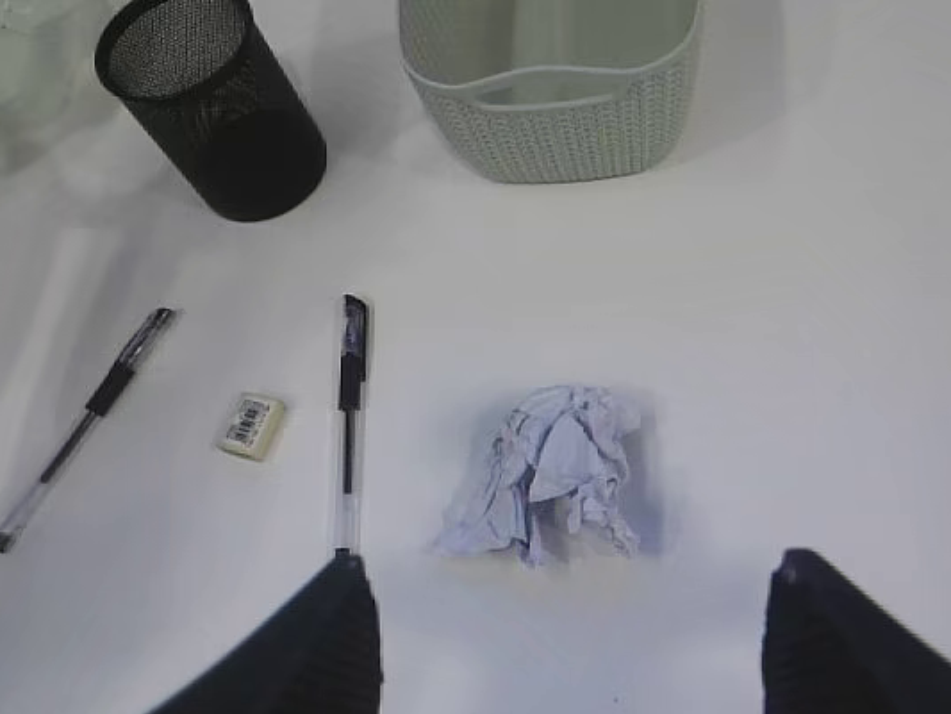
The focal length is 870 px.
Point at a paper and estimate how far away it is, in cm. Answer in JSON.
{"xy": [555, 450], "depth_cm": 38.9}
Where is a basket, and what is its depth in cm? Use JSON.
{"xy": [546, 90], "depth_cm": 41.4}
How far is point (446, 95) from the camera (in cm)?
41.8
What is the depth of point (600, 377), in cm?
44.4
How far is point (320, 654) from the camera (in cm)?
9.4
